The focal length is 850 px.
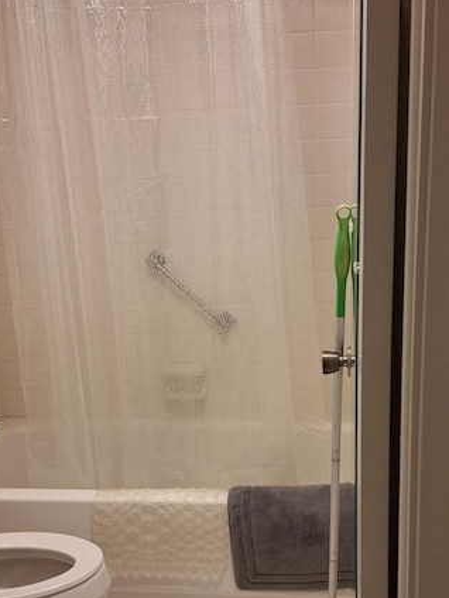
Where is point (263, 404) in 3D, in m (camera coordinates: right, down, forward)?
(0.12, 0.34, 2.68)

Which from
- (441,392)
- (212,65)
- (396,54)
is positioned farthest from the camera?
(212,65)

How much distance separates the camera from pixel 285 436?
8.80 feet

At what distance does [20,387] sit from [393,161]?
2.60 metres

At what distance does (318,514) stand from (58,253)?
3.72 feet

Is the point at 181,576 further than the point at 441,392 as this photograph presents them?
Yes

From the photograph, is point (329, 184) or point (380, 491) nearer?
point (380, 491)

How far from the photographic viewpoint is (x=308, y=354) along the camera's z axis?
2874 millimetres

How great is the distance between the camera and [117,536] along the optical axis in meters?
2.58

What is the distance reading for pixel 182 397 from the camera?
2.73 metres

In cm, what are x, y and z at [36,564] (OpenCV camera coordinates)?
(-54, 76, 238)

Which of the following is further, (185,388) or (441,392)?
(185,388)

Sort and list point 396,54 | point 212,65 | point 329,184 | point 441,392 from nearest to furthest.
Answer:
point 441,392, point 396,54, point 212,65, point 329,184

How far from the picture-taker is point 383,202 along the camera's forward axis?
0.97 metres

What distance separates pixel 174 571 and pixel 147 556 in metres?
0.10

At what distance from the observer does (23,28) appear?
8.42 ft

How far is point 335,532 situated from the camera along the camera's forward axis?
1.99m

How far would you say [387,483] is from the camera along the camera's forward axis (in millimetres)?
1006

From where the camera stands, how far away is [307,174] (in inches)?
119

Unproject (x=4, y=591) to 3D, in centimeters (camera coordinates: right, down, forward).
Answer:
(-55, 73, 206)

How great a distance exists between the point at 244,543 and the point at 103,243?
3.36 ft

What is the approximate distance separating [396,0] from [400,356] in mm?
410

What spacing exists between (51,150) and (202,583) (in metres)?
1.41
